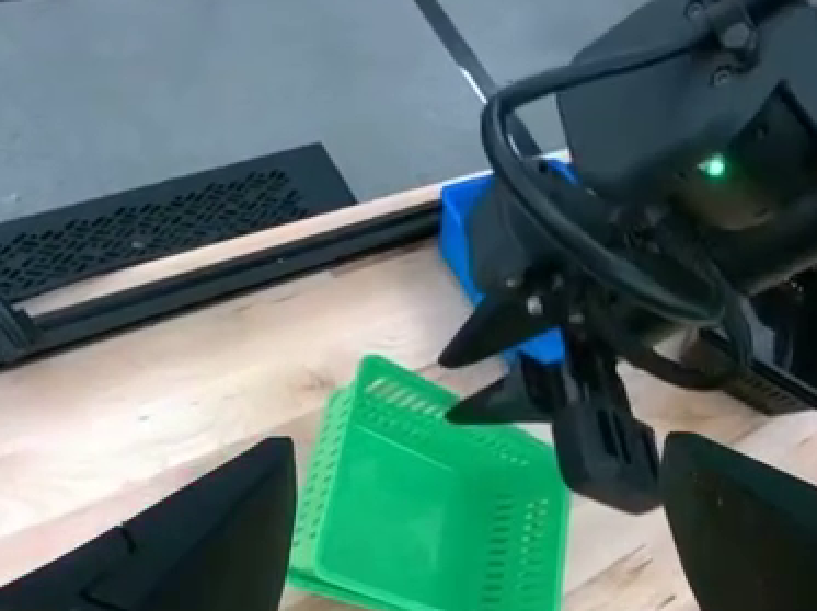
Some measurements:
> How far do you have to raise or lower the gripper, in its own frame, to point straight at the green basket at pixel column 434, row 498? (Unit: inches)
7.1 inches down in the wrist view.
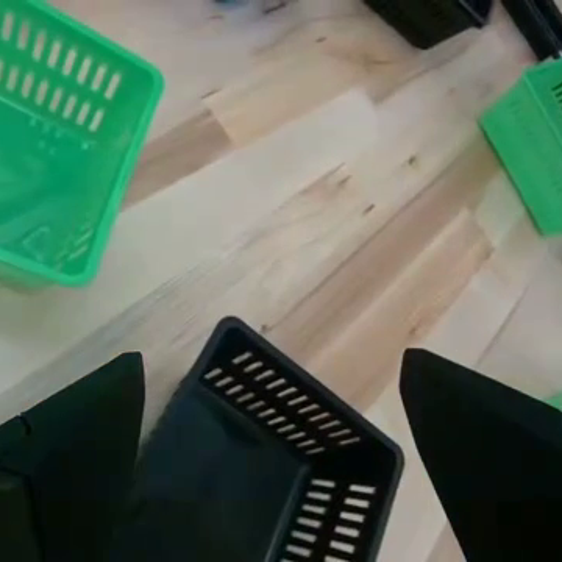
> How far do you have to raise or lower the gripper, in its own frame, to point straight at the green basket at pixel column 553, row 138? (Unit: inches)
1.1 inches up in the wrist view.
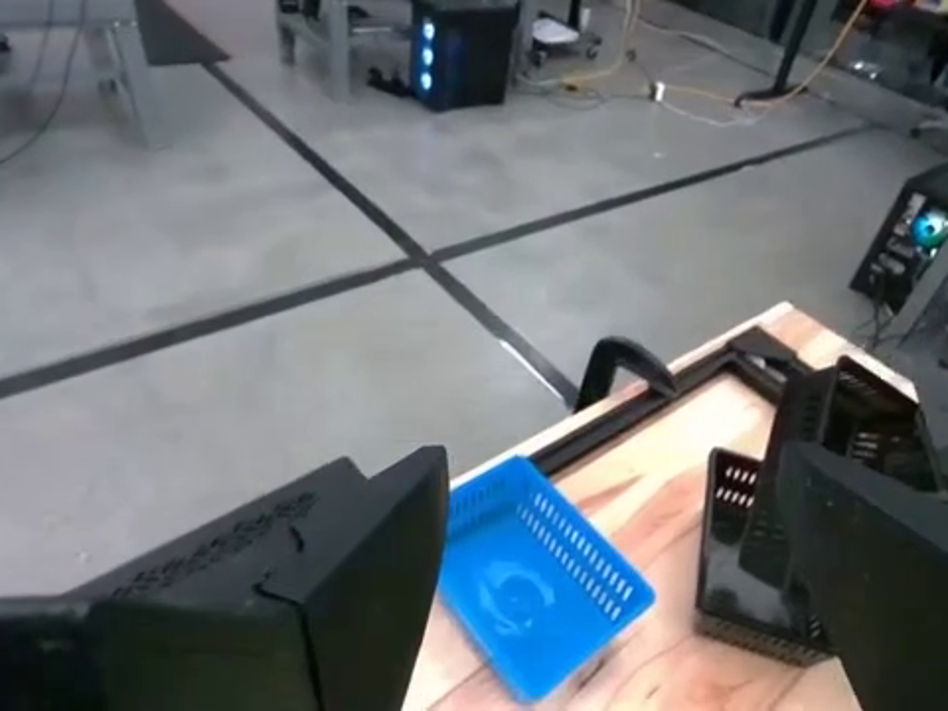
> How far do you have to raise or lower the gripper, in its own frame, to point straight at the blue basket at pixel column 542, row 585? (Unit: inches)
10.7 inches down in the wrist view.
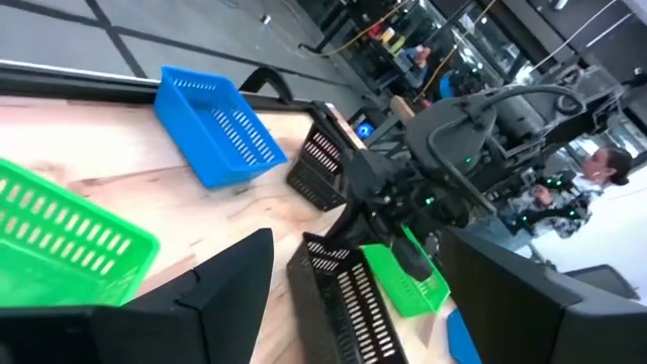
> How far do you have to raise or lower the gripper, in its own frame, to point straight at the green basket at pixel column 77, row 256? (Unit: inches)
2.8 inches down in the wrist view.
